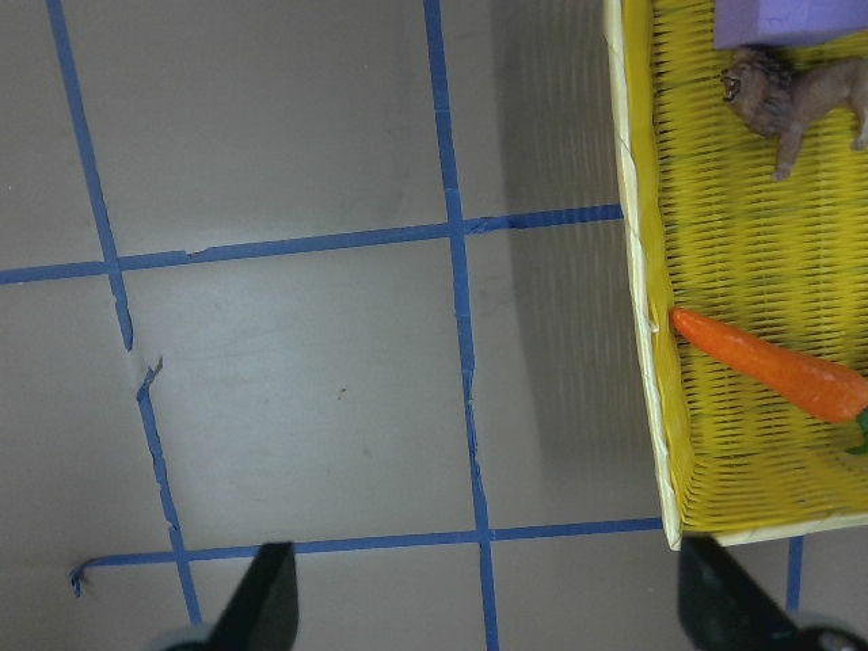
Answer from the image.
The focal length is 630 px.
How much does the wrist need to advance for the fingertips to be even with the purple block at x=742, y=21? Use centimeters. 20.5 centimeters along the approach axis.
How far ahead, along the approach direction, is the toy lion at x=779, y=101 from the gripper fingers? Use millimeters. About 220 millimeters.
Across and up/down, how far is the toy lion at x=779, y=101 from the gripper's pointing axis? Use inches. The in-plane displacement from the gripper axis to the toy lion at x=779, y=101 amounts to 7.2 inches right and 6.5 inches up.
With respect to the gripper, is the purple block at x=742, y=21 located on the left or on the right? That's right.
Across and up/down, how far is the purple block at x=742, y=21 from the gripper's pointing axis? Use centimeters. The in-plane displacement from the gripper axis to the purple block at x=742, y=21 amounts to 15.2 centimeters right and 20.5 centimeters up.
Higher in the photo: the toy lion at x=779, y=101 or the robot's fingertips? The toy lion at x=779, y=101 is higher in the photo.
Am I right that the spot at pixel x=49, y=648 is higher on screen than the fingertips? No.
